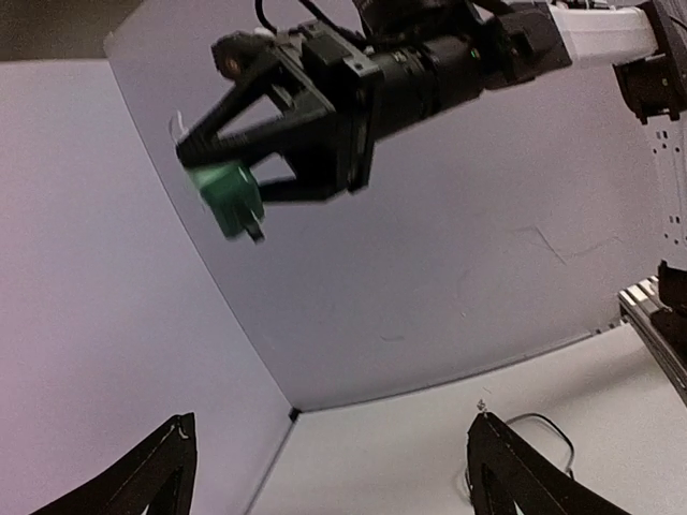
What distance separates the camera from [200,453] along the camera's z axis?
1.760 feet

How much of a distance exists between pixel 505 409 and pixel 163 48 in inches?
35.90

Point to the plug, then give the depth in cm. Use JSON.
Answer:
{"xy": [230, 199], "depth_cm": 17.4}

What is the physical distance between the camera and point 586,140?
0.478 m

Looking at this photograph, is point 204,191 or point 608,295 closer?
point 204,191

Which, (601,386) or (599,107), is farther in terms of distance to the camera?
(599,107)

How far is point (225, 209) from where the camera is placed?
0.176 metres

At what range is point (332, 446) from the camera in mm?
622

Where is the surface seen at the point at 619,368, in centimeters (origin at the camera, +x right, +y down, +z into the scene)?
(44.5, 18.2, 42.7)

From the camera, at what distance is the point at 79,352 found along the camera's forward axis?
16.76 inches

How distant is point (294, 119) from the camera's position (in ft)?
0.540

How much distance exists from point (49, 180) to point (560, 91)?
0.829m

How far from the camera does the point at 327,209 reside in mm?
638

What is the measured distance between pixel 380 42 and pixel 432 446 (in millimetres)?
553

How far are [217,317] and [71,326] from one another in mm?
327

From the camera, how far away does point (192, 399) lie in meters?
0.578

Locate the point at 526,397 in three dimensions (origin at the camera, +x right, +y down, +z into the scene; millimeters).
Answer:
(311, 235, 500)

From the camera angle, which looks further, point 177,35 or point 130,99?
point 130,99
